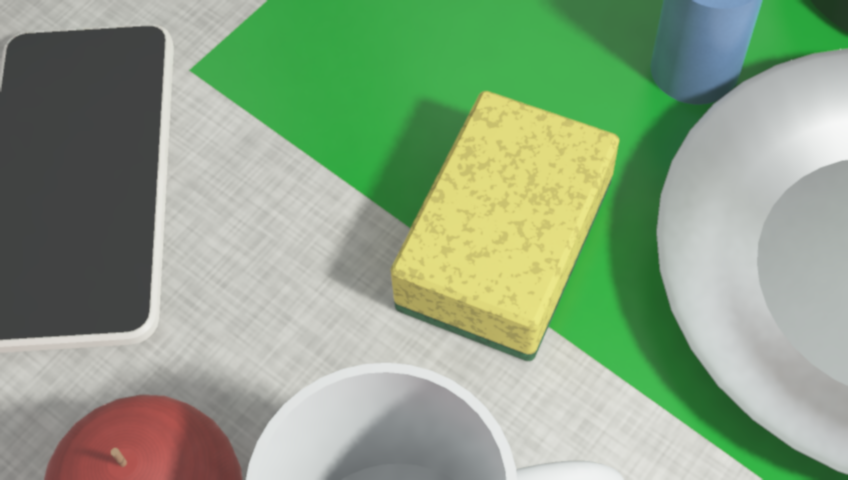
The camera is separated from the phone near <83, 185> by 51.2 cm.
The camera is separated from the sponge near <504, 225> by 46.8 cm.
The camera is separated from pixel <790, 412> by 44.6 cm.
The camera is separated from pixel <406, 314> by 48.6 cm.
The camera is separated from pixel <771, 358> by 46.5 cm.
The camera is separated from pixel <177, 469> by 40.1 cm.
